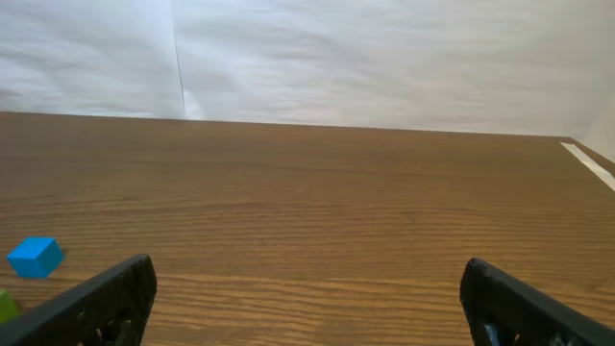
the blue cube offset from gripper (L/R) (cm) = left 25
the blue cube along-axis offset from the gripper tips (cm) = 14
